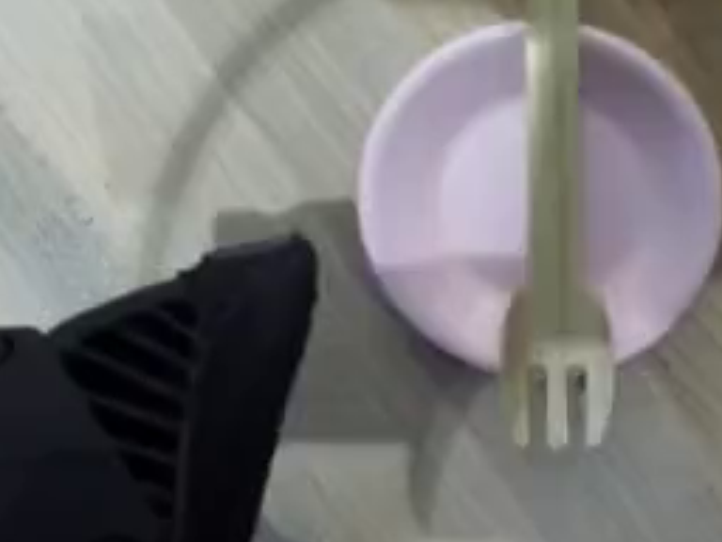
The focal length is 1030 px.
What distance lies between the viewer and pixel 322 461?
0.261m

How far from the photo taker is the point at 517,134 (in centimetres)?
22.4

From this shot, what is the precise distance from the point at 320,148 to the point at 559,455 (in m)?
0.092

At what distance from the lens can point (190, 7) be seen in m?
0.239

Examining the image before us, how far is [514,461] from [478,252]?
0.054 m

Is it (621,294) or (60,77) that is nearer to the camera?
(621,294)

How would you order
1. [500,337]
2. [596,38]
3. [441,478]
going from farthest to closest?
[441,478], [500,337], [596,38]

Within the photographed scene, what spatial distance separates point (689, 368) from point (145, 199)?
13.3 centimetres

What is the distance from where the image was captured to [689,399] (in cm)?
23.6

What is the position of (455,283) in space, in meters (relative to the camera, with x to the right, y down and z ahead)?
(0.021, 0.003, 0.234)

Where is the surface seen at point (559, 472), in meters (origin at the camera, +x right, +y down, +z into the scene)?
(0.048, 0.049, 0.248)

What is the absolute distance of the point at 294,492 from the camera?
265mm

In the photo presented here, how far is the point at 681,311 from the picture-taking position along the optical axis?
0.219 meters

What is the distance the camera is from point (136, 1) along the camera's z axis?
24.1 centimetres

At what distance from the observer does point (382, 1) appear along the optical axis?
0.228m

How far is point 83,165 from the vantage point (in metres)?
0.255

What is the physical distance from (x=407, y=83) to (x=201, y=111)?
0.052 m

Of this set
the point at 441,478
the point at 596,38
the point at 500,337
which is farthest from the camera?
the point at 441,478

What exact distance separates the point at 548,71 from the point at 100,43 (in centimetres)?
10.3

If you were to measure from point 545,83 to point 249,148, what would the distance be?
71 mm

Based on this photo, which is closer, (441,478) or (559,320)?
(559,320)

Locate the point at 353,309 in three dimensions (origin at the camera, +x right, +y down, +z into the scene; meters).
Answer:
(-0.001, 0.009, 0.249)

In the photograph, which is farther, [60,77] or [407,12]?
[60,77]
